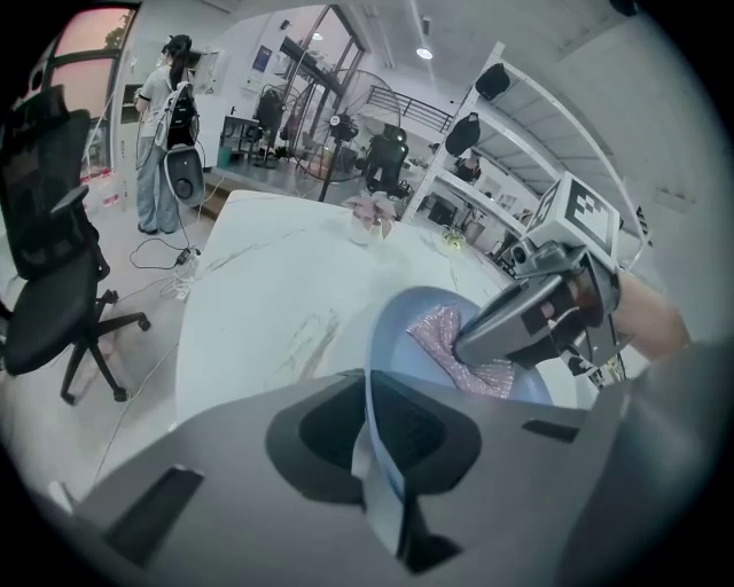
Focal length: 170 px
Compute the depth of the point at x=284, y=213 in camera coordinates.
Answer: About 27.0cm.
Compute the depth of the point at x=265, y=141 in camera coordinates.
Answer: About 238.5cm.
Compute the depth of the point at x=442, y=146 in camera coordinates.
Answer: About 73.3cm.
